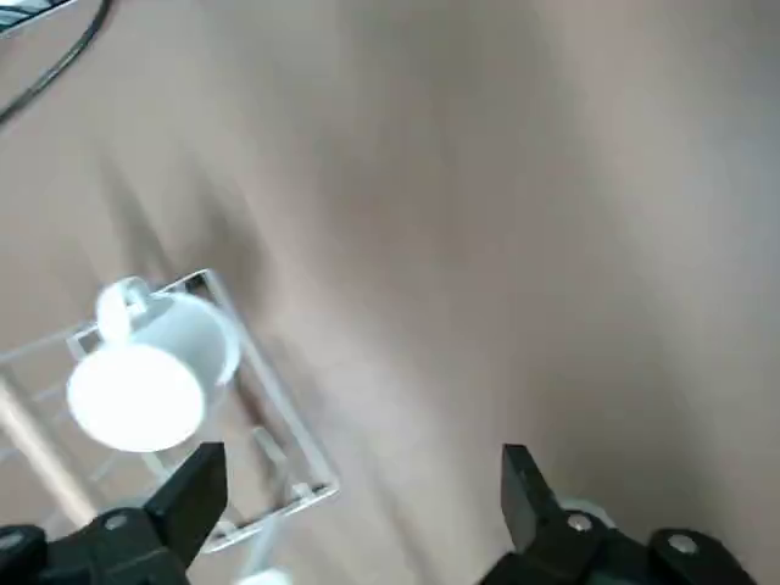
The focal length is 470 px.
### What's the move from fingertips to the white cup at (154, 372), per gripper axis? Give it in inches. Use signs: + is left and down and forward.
4.6, 0.0, 3.5

